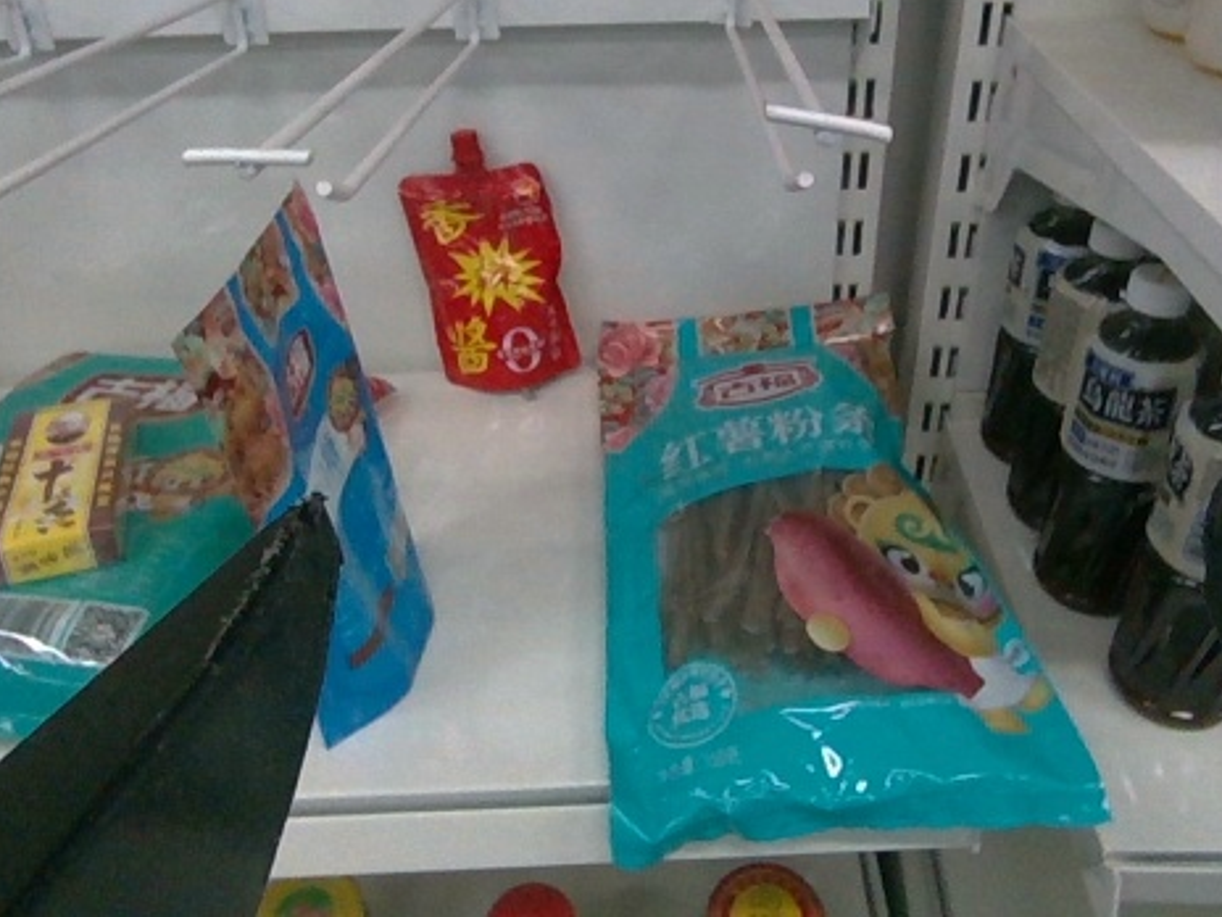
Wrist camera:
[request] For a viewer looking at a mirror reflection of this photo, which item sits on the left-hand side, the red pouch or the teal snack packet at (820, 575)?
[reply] the teal snack packet
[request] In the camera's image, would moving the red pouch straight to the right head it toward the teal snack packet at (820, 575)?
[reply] yes
